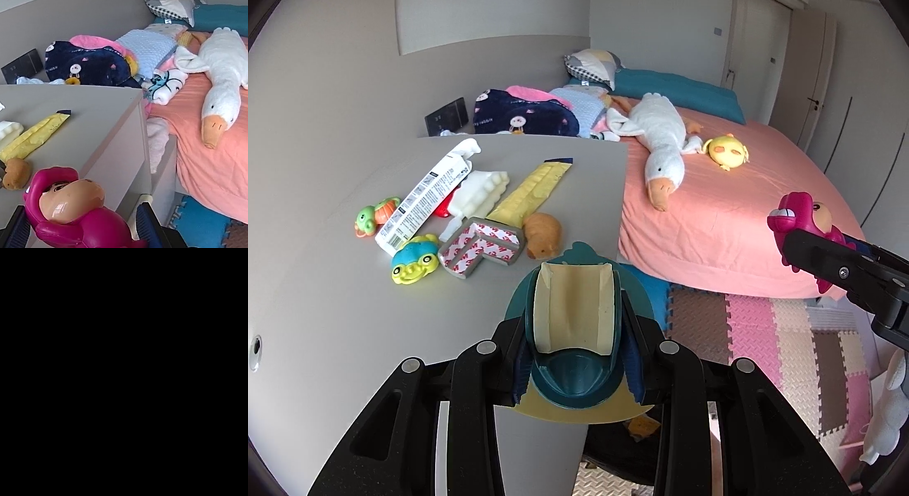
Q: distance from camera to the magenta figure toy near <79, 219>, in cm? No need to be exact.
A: 10cm
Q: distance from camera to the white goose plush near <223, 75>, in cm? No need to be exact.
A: 87cm
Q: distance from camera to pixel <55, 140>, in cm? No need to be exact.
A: 36cm
